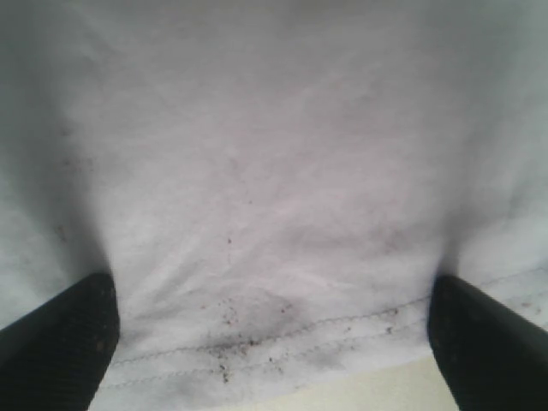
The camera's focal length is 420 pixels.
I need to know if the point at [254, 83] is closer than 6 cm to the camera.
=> No
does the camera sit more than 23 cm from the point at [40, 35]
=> No
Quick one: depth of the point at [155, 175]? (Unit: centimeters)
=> 10.7 cm
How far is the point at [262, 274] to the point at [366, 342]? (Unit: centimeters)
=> 3.7 cm
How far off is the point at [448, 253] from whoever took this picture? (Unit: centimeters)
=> 11.6 cm
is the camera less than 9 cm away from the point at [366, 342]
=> No
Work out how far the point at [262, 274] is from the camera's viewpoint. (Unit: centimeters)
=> 11.5 cm
